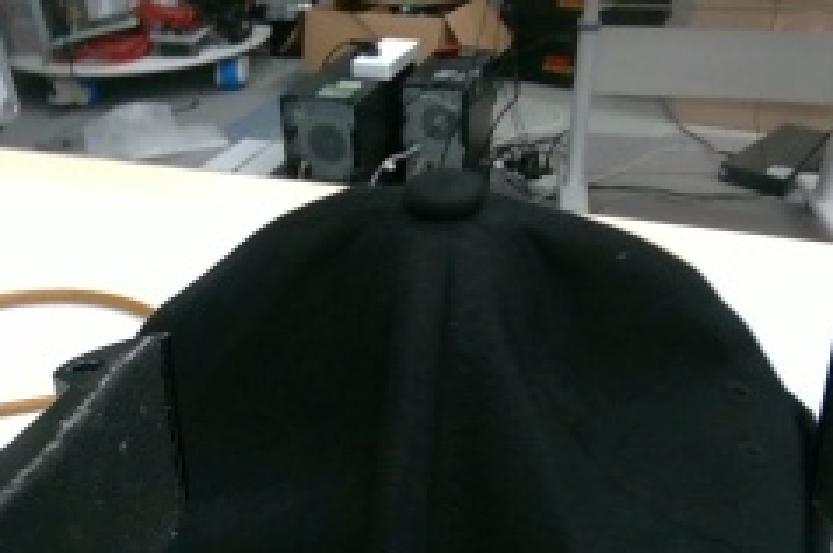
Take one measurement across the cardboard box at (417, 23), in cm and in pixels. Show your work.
Physical size ~ 69.8 cm
Edge pixels: (304, 31), (503, 18)
Size in the image = sqrt((503 - 304)**2 + (31 - 18)**2) = 199 px
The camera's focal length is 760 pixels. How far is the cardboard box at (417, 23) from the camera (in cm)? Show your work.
Depth = focal length * physical size / size in the image = 760 * 69.8 / 199 = 266.6 cm
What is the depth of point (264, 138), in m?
2.40
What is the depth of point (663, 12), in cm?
233.3
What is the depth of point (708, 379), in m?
0.20
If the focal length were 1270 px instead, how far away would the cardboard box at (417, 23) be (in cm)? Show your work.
Depth = focal length * physical size / size in the image = 1270 * 69.8 / 199 = 445.5 cm
